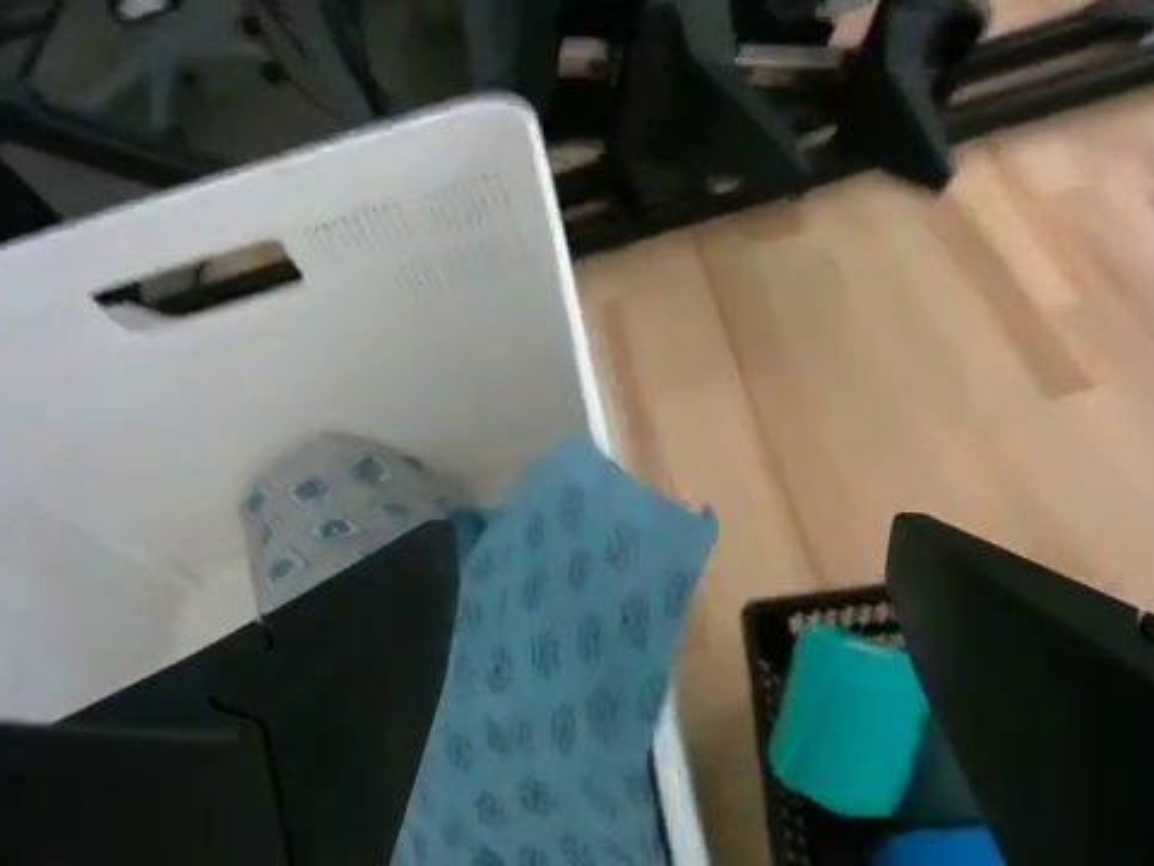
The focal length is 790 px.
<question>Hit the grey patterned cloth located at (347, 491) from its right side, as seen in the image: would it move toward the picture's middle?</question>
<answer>No</answer>
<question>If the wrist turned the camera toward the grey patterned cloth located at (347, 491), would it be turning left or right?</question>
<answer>Left</answer>
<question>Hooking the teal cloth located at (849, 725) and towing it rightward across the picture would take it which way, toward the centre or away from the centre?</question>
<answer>Away from the centre</answer>
